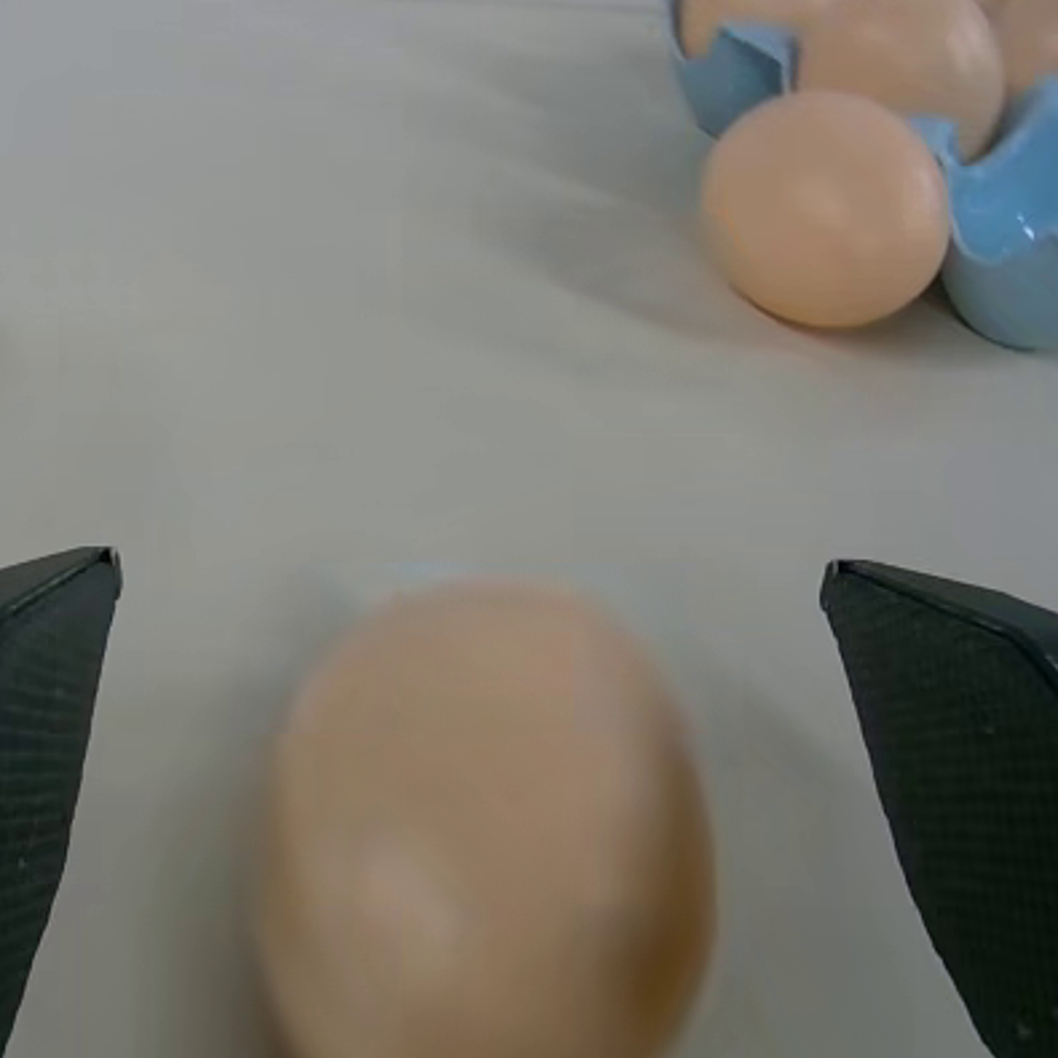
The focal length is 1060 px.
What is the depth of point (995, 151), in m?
0.21
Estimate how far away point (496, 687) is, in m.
0.10
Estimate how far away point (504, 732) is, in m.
0.09
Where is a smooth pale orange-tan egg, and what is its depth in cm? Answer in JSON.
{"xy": [488, 914], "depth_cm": 8.1}
